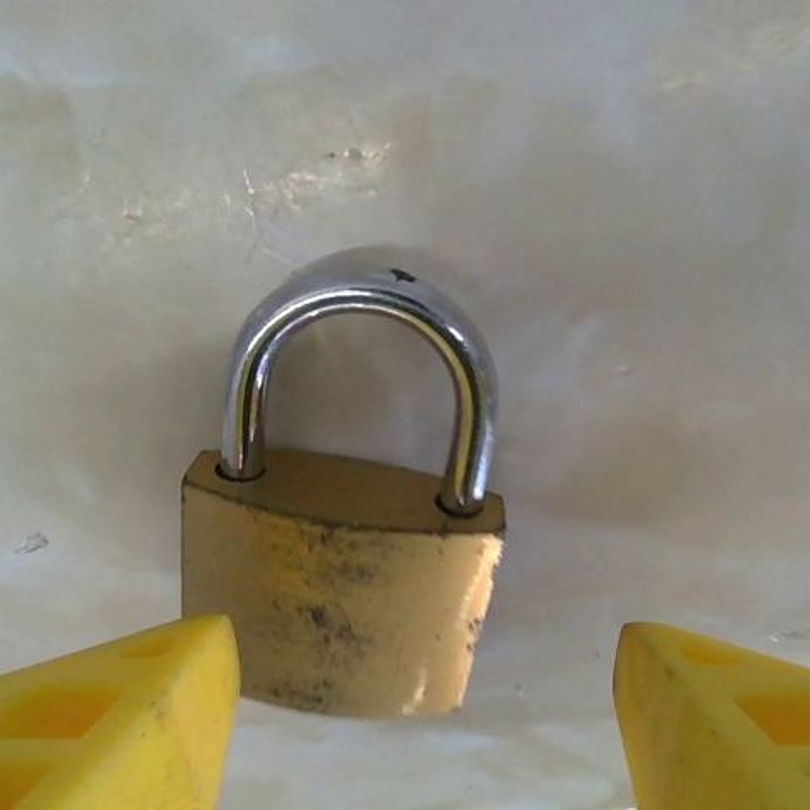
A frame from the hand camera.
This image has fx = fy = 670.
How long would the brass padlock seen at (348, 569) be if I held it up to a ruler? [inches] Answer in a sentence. The maximum extent of the brass padlock seen at (348, 569) is roughly 2.7 in.
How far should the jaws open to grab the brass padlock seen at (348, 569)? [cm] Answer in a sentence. The physical width of the brass padlock seen at (348, 569) comes out to 4.4 cm.
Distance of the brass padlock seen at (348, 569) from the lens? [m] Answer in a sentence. The depth of the brass padlock seen at (348, 569) is 0.095 m.
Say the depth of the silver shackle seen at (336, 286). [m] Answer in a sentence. Seen from the camera, the silver shackle seen at (336, 286) lies at a depth of 0.090 m.
